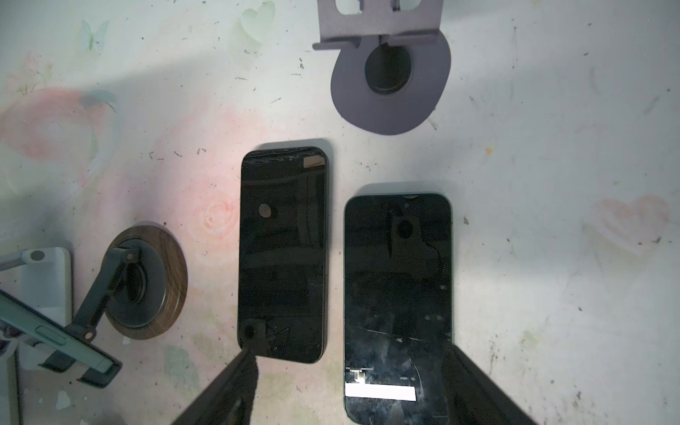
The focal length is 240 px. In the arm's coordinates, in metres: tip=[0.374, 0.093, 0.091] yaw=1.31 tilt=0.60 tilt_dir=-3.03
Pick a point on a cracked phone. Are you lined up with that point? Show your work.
Cracked phone: pixel (282, 254)
Spot straight below the gripper: (369, 309)
Offset right in the image ≈ -0.066 m
Offset up in the image ≈ 0.034 m
Image right, in the arm's axes = (cos(yaw), sin(yaw)) = (cos(1.31), sin(1.31)) = (0.258, 0.966)
Image up, in the arm's axes = (-sin(yaw), cos(yaw)) = (-0.966, 0.258)
Move = offset right × image right + offset up × image up = -0.066 × (0.258, 0.966) + 0.034 × (-0.966, 0.258) = (-0.050, -0.055) m
New position = tip + move = (0.374, 0.093) + (-0.050, -0.055) = (0.324, 0.038) m
Length of the move = √((-0.050)² + (-0.055)²) = 0.074 m
Lined up (within 0.02 m)? 0.074 ≥ 0.02, so no
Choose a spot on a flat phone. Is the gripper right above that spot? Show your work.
Flat phone: pixel (397, 279)
Spot straight below the gripper: (369, 309)
Offset right in the image ≈ 0.019 m
Offset up in the image ≈ 0.019 m
Image right, in the arm's axes = (cos(yaw), sin(yaw)) = (cos(1.31), sin(1.31)) = (0.258, 0.966)
Image up, in the arm's axes = (-sin(yaw), cos(yaw)) = (-0.966, 0.258)
Move = offset right × image right + offset up × image up = 0.019 × (0.258, 0.966) + 0.019 × (-0.966, 0.258) = (-0.013, 0.023) m
New position = tip + move = (0.374, 0.093) + (-0.013, 0.023) = (0.361, 0.116) m
Length of the move = √((-0.013)² + 0.023²) = 0.026 m
Lined up (within 0.02 m)? 0.026 ≥ 0.02, so no
